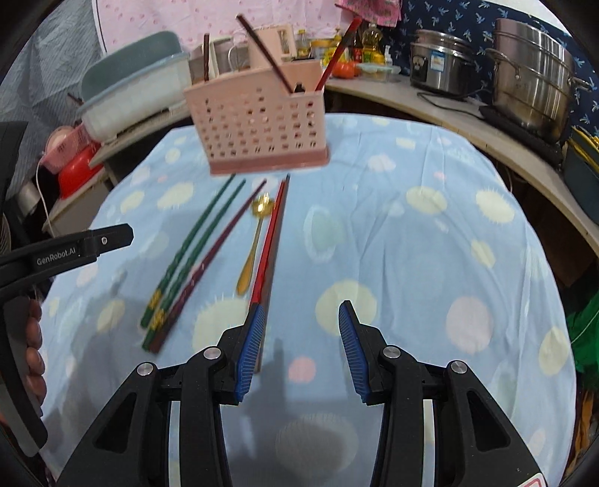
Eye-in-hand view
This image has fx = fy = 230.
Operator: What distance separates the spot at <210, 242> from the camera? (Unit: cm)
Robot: 23.4 centimeters.
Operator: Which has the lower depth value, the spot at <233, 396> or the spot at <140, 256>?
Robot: The spot at <233, 396>.
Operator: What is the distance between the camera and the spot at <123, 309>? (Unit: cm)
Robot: 18.5 centimeters.
